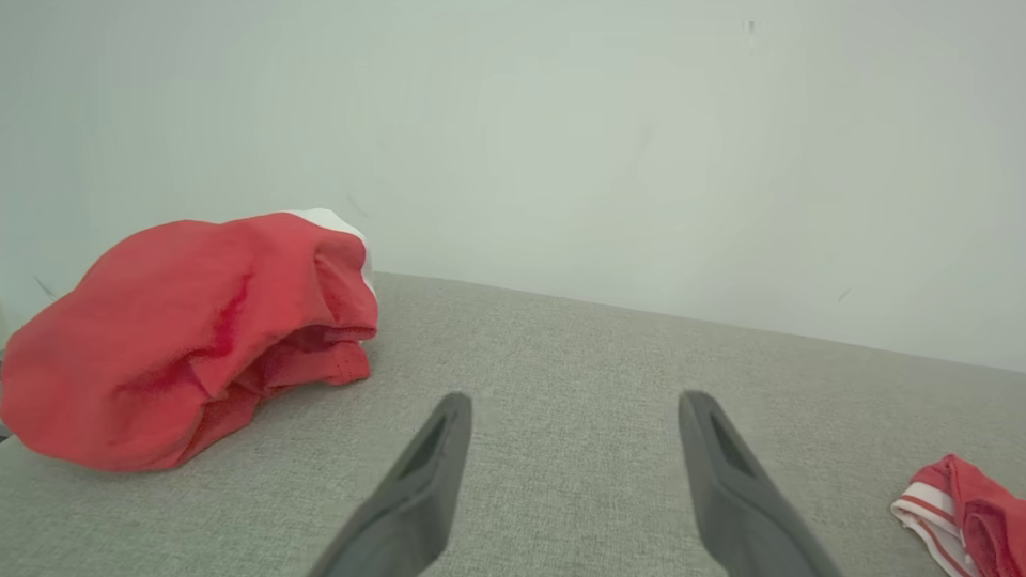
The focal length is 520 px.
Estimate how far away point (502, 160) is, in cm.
55.7
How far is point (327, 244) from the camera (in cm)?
27.0
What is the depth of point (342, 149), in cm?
56.6
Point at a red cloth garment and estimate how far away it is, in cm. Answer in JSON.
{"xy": [219, 314], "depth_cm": 23.6}
